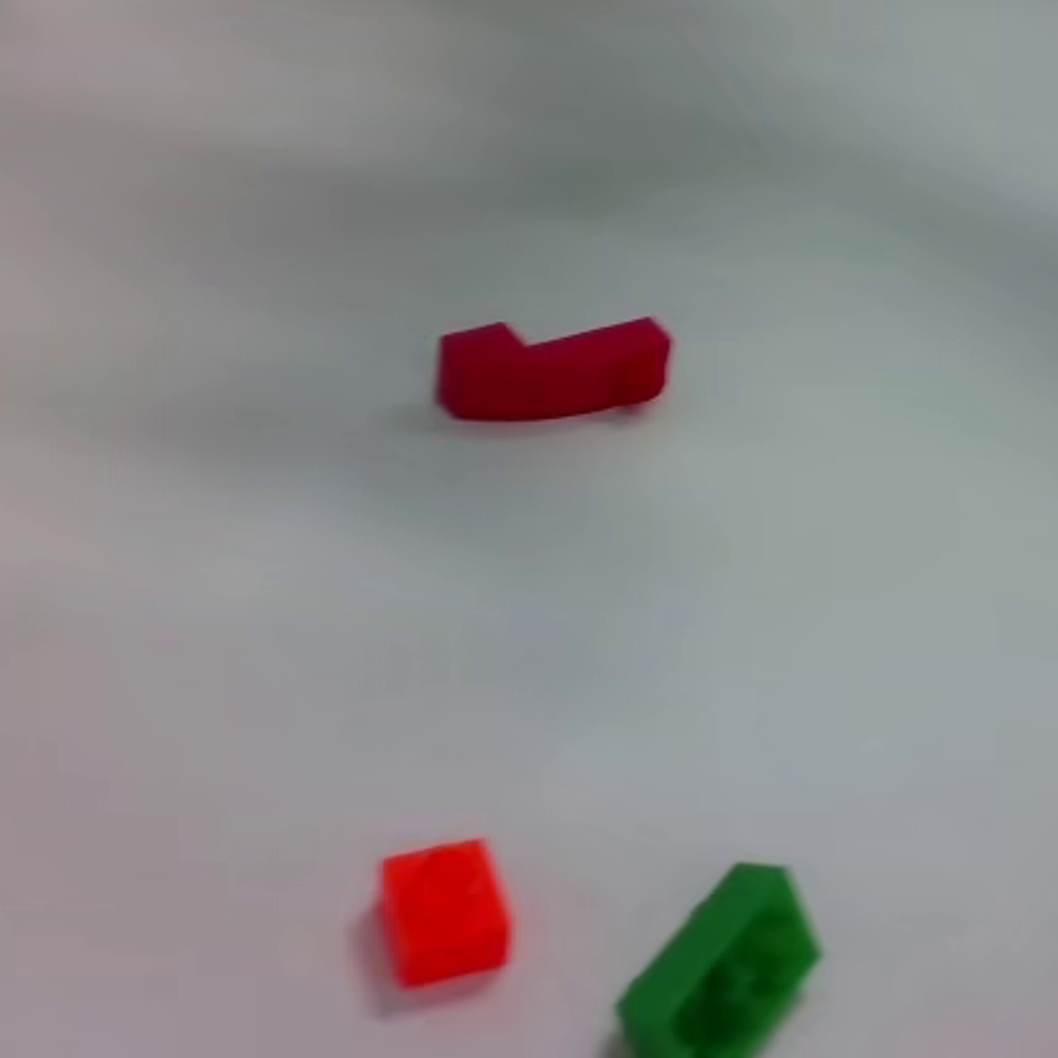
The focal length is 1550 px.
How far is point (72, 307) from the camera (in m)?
0.331
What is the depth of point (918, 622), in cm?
29.2
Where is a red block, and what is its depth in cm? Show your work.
Pixel: (445, 916)
Endpoints: (429, 848), (458, 975)
Size in pixels = sqrt((458 - 429)**2 + (975 - 848)**2) = 130 px
Physical size ~ 1.8 cm
Depth = focal length * physical size / size in pixels = 1550 * 1.8 / 130 = 21.5 cm
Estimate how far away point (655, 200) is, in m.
0.406
